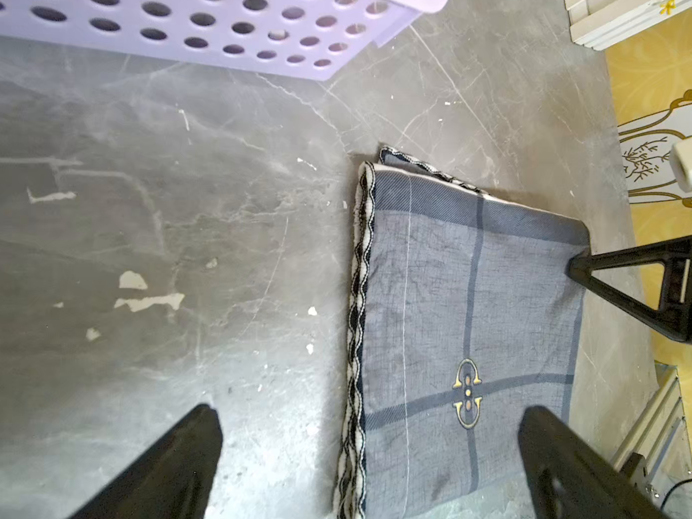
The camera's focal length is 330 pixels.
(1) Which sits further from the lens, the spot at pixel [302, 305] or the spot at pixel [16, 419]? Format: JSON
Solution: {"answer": "spot at pixel [302, 305]"}
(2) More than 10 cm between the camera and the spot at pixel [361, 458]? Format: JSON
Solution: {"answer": true}
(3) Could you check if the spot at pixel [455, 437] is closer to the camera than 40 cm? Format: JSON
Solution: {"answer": true}
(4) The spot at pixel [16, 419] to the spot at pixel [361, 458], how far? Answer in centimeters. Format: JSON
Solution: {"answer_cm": 14.5}
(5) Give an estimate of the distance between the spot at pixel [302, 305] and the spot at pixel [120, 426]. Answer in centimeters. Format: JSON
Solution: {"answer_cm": 8.5}
